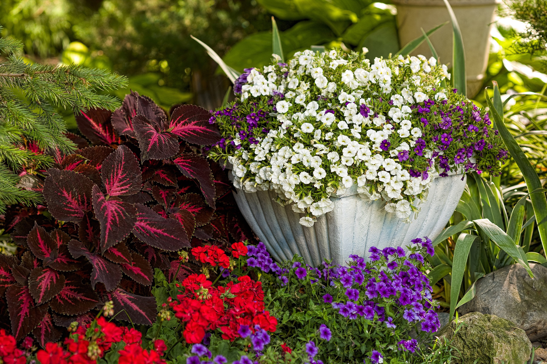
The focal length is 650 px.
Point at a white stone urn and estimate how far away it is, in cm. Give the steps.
Location: (346, 223)
Opposite edges: (253, 230), (451, 214)
Apparent span = sqrt((451 - 253)^2 + (230 - 214)^2) = 199 px
Real span: about 37.1 cm
Depth = focal length * real span / apparent span = 650 * 37.1 / 199 = 121.2 cm
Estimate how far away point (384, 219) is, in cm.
118.1
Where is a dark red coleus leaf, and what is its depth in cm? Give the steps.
Location: (112, 219)
Opposite edges: (95, 184), (119, 241)
Apparent span = sqrt((119 - 95)^2 + (241 - 184)^2) = 62 px
Real span: about 9.9 cm
Depth = focal length * real span / apparent span = 650 * 9.9 / 62 = 103.8 cm
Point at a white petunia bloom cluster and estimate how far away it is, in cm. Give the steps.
Location: (341, 132)
Opposite edges: (227, 156), (446, 97)
Apparent span = sqrt((446 - 227)^2 + (156 - 97)^2) = 227 px
Real span: about 40.0 cm
Depth = focal length * real span / apparent span = 650 * 40.0 / 227 = 114.5 cm
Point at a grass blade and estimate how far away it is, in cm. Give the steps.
Location: (459, 266)
Opposite edges: (448, 320), (466, 233)
Apparent span = sqrt((466 - 448)^2 + (320 - 233)^2) = 89 px
Real span: about 15.8 cm
Depth = focal length * real span / apparent span = 650 * 15.8 / 89 = 115.4 cm
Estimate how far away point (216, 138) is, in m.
1.239
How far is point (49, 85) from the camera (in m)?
1.086
